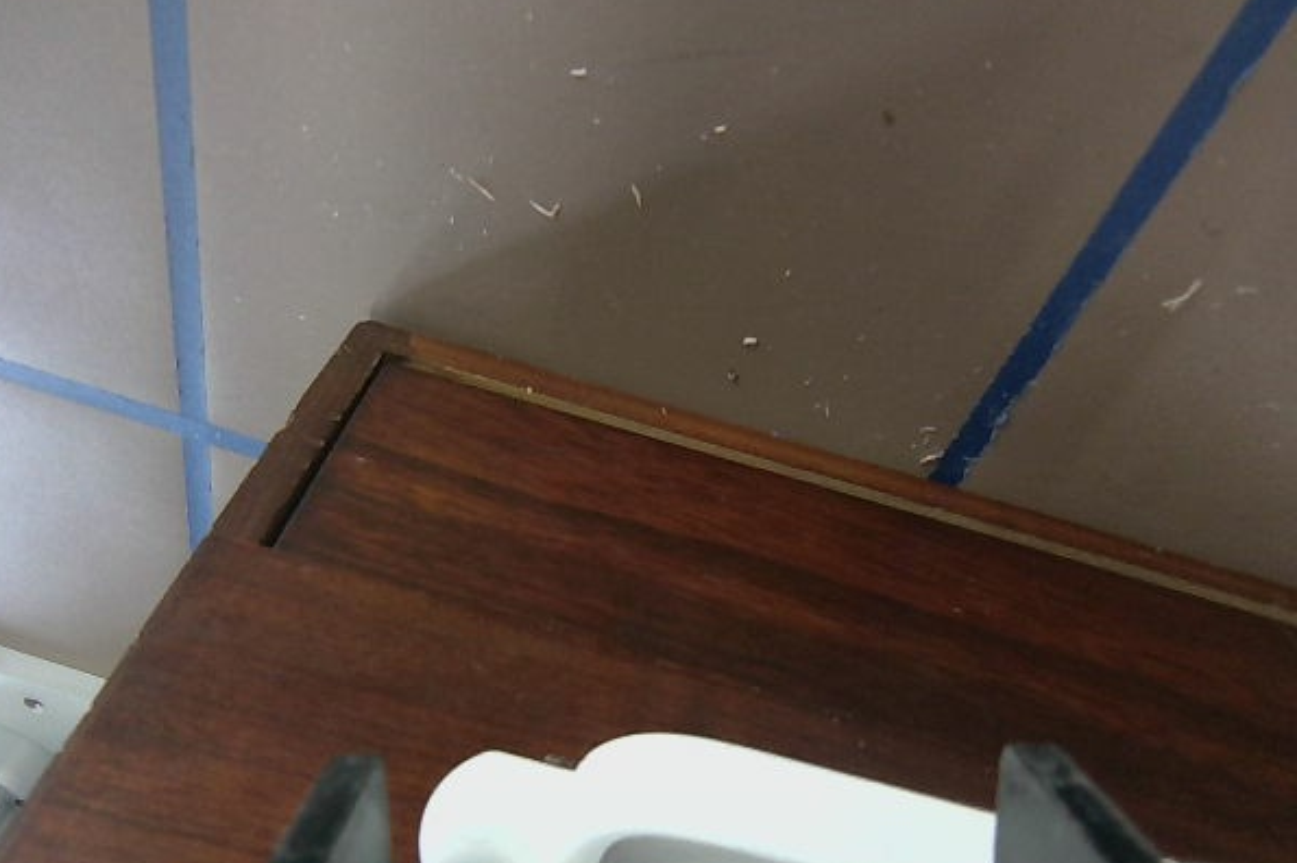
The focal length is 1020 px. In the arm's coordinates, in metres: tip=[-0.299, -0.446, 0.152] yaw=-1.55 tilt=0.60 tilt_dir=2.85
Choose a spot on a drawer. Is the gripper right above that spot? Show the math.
Drawer: pixel (663, 578)
Where the gripper would land: (787, 252)
Offset right in the image ≈ -0.019 m
Offset up in the image ≈ -0.056 m
Image right, in the arm's axes = (cos(yaw), sin(yaw)) = (cos(-1.55), sin(-1.55)) = (0.021, -1.000)
Image up, in the arm's axes = (-sin(yaw), cos(yaw)) = (1.000, 0.021)
Move = offset right * image right + offset up * image up = -0.019 * (0.021, -1.000) + (-0.056) * (1.000, 0.021) = (-0.056, 0.018) m
New position = tip + move = (-0.299, -0.446) + (-0.056, 0.018) = (-0.355, -0.428) m
Length of the move = sqrt((-0.056)^2 + 0.018^2) = 0.059 m
Lined up (within 0.02 m)? 0.059 >= 0.02, so no
